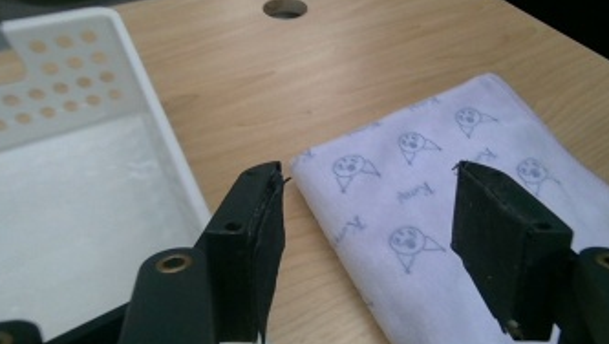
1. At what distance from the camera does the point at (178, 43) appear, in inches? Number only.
15
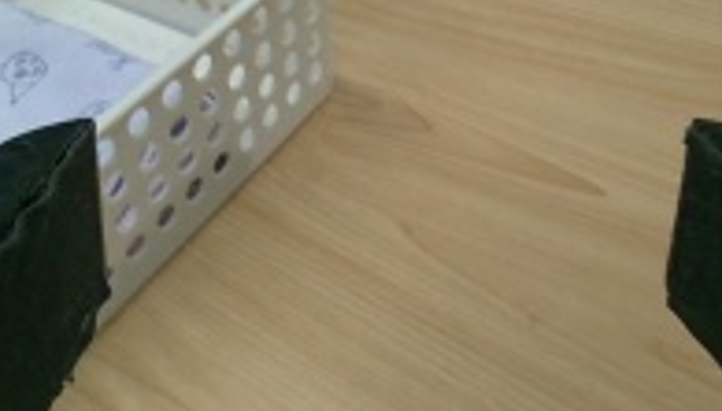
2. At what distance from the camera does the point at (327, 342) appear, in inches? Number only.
10
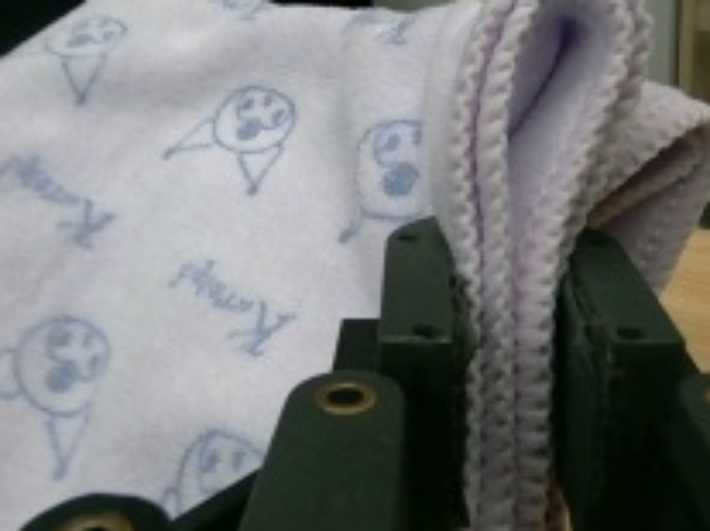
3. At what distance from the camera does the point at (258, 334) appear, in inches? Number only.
4
